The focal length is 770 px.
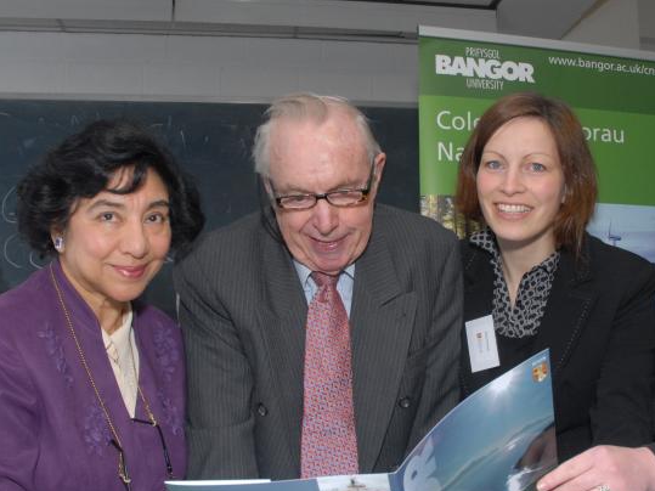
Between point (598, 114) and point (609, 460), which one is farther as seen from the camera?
point (598, 114)

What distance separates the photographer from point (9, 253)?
460cm

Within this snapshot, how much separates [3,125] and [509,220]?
12.6ft

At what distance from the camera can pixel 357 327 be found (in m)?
1.52

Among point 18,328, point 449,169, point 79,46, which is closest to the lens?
point 18,328

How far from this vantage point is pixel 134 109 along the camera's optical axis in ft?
15.8

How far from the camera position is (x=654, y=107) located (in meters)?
3.59

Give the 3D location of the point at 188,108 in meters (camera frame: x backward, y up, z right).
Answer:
(-4.85, 0.83, -0.84)

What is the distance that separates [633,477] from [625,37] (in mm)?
4253

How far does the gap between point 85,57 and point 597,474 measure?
4.53 metres

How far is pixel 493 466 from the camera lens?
100 centimetres

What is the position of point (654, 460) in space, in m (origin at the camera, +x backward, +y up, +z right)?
(-1.07, -0.31, 0.47)

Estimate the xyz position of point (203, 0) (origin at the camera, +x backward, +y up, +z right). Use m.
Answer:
(-4.62, 1.41, -0.71)

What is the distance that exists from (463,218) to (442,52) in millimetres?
1548

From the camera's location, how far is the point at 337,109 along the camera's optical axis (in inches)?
59.1

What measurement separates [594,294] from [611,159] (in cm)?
206

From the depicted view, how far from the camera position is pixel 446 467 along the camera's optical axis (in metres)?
0.96

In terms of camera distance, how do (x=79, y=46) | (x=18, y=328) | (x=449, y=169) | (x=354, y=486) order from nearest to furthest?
(x=354, y=486) < (x=18, y=328) < (x=449, y=169) < (x=79, y=46)

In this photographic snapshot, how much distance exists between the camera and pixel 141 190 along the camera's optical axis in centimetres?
154

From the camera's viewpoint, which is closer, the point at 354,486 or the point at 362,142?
the point at 354,486

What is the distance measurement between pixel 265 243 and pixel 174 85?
3.52 metres

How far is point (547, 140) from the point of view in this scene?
1745 mm

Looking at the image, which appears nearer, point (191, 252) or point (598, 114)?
point (191, 252)
